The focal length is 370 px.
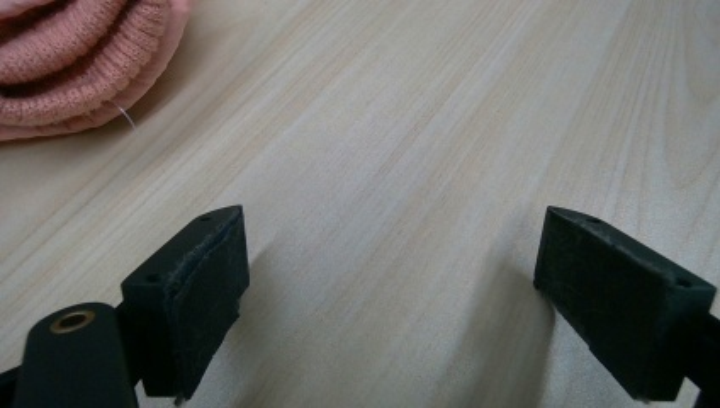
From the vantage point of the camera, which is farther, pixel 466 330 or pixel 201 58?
pixel 201 58

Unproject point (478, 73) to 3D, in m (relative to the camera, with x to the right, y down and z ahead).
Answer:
(0.045, -0.050, 0.142)

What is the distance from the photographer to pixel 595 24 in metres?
0.155

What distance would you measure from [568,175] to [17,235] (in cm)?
17.2

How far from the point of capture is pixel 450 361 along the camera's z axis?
94mm

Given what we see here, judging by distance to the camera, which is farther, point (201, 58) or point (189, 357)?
point (201, 58)

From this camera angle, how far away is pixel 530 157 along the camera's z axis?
0.405 feet

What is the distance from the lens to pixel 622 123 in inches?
5.13

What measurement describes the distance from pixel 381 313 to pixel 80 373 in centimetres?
6.7

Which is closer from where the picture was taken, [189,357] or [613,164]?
[189,357]

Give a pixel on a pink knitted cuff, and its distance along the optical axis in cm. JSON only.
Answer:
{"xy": [80, 65], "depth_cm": 10.2}

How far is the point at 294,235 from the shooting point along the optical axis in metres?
0.110

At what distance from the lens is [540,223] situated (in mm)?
112

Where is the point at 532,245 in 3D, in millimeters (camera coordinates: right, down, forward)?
(51, 12, 109)

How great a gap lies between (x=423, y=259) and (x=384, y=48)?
0.089 m

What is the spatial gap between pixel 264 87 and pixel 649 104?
143 mm

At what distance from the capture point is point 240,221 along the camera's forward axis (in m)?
0.085

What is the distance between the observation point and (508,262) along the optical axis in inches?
4.19
